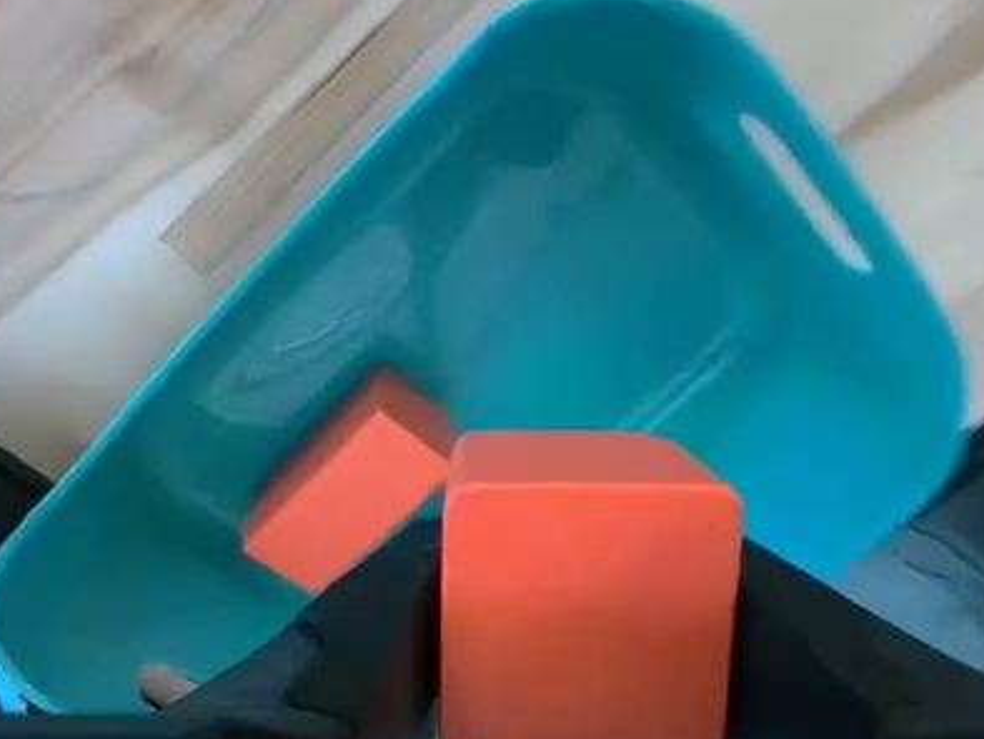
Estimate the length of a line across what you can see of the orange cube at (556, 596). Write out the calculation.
Physical size ≈ 3.0 cm
Edges: (441, 594), (734, 601)
Size in pixels = √((734 - 441)² + (601 - 594)²) = 293 px
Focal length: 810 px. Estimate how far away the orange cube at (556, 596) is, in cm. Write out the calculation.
Depth = focal length · physical size / size in pixels = 810 · 3.0 / 293 = 8.3 cm
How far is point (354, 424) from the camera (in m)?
0.222
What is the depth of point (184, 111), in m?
0.205
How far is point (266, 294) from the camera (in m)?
0.225
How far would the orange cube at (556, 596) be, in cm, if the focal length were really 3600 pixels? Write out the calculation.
Depth = focal length · physical size / size in pixels = 3600 · 3.0 / 293 = 36.9 cm
